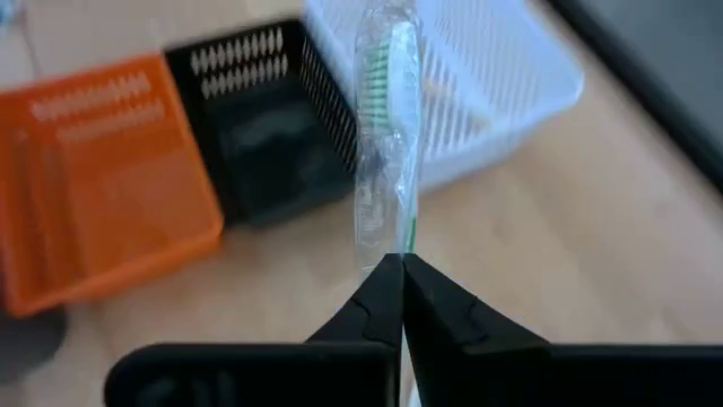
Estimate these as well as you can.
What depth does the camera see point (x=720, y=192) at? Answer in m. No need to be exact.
0.31 metres
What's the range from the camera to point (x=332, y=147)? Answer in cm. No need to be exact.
30 centimetres
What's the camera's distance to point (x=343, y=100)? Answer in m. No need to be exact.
0.26 metres
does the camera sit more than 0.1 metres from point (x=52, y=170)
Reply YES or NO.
YES
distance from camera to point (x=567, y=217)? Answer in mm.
289 millimetres
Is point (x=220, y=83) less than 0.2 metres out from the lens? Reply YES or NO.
NO
